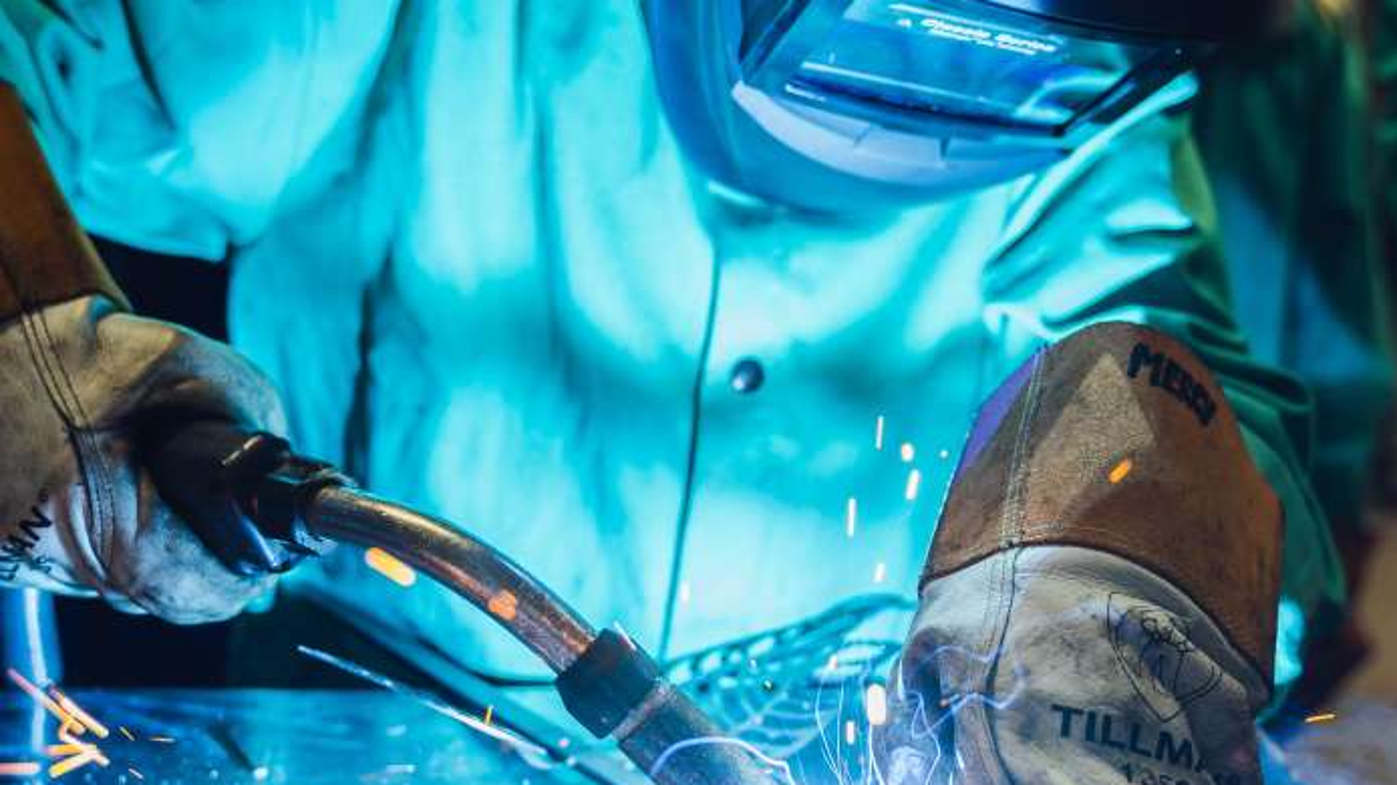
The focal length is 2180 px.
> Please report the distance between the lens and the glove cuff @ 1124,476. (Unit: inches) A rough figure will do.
The depth is 33in.
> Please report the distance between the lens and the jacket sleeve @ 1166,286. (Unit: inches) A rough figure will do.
The depth is 40in.
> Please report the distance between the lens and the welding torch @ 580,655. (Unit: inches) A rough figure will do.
The depth is 33in.
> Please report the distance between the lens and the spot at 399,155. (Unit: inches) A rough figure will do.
The depth is 39in.
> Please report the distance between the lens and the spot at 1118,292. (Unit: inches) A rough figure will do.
The depth is 40in.
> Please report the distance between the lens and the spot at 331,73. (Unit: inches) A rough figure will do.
The depth is 38in.
